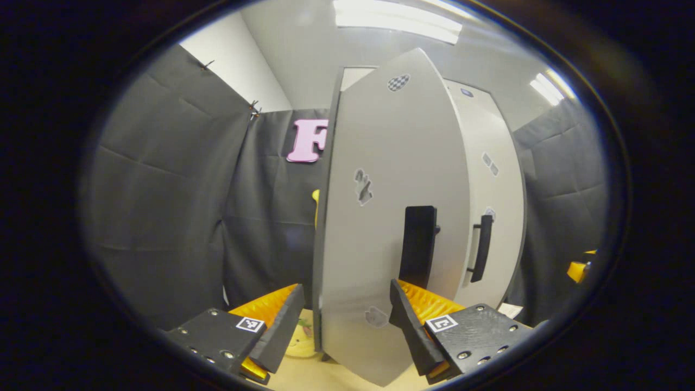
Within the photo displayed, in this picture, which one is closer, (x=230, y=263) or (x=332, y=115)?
(x=332, y=115)

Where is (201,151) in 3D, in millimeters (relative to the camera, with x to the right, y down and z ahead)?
(-744, -269, 625)

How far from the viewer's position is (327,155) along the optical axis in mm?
350

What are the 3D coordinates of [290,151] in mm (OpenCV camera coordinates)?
(-329, -302, 941)

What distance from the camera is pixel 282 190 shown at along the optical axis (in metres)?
0.886

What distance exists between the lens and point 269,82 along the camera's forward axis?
168.5 cm

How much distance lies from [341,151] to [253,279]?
0.925 meters

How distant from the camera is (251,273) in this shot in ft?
2.545

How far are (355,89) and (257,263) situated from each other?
976 mm

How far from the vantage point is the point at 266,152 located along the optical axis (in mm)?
931

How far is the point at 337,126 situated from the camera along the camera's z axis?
0.358 m

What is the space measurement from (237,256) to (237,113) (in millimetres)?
1011

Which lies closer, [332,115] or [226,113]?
[332,115]

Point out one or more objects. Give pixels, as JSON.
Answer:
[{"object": "pale cabinet doors", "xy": [399, 179]}]

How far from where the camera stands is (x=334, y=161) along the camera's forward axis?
1.130ft

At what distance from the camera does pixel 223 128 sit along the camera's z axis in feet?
2.495

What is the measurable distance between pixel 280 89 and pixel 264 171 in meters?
2.125

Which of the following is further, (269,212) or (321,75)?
(321,75)
